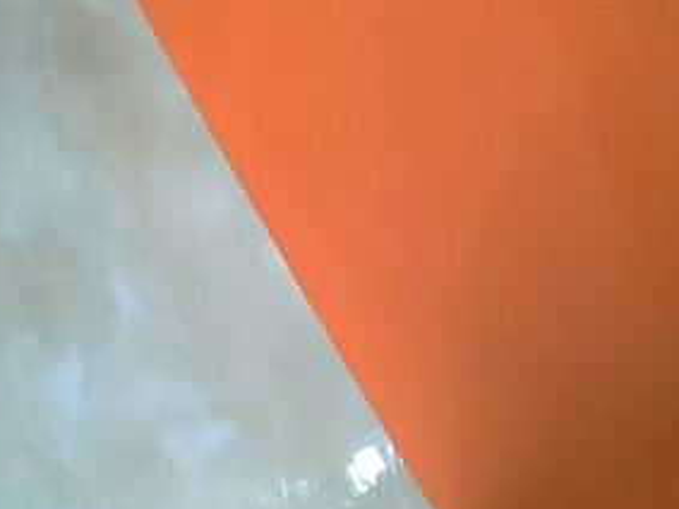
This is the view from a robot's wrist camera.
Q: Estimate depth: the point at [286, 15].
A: Approximately 0.09 meters.
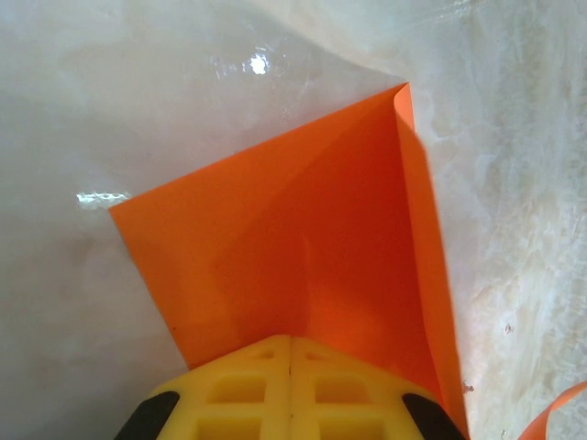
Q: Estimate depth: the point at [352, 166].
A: Approximately 0.10 meters.
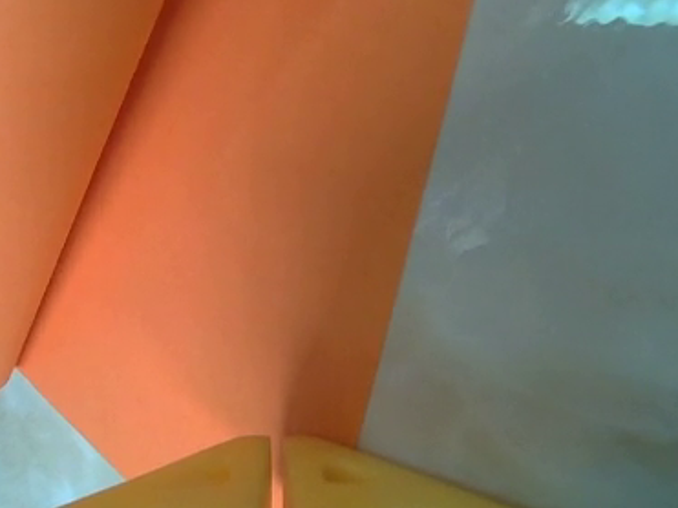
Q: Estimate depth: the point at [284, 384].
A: Approximately 0.09 meters.
